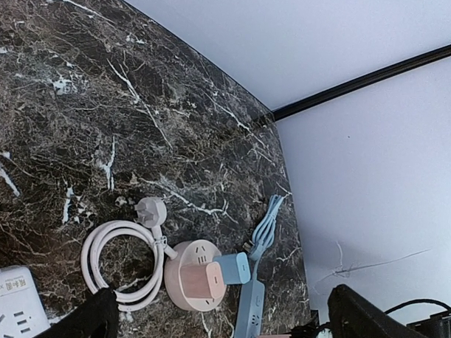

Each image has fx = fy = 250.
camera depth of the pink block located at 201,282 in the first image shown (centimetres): 26.7
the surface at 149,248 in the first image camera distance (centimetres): 29.5
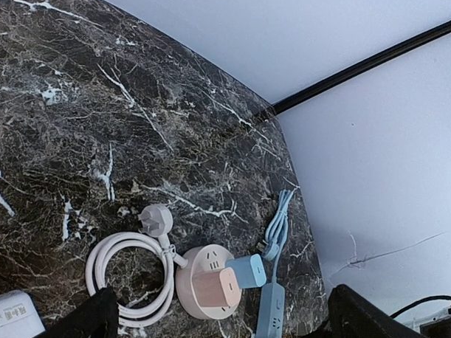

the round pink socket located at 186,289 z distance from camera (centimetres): 26.9
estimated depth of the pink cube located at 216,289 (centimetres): 24.8
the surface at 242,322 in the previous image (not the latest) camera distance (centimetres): 37.1
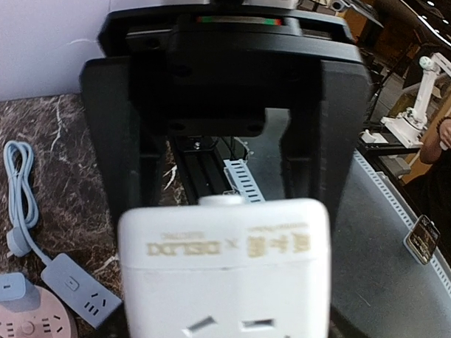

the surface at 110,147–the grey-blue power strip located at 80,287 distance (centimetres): 23.2
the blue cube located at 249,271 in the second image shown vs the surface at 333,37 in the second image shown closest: blue cube located at 249,271 in the second image shown
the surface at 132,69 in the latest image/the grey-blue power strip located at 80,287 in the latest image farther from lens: grey-blue power strip located at 80,287 in the latest image
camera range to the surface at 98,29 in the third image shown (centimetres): 49.1
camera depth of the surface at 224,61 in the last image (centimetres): 7.9
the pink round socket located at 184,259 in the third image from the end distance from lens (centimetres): 30.0
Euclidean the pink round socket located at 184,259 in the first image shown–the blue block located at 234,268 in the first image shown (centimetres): 6.8
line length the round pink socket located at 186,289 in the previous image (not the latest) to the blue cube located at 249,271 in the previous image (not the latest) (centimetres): 8.2
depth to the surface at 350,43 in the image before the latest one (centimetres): 64.6
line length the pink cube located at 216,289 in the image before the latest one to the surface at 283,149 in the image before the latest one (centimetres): 59.2
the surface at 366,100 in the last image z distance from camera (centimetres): 7.3
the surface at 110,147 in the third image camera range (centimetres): 7.5
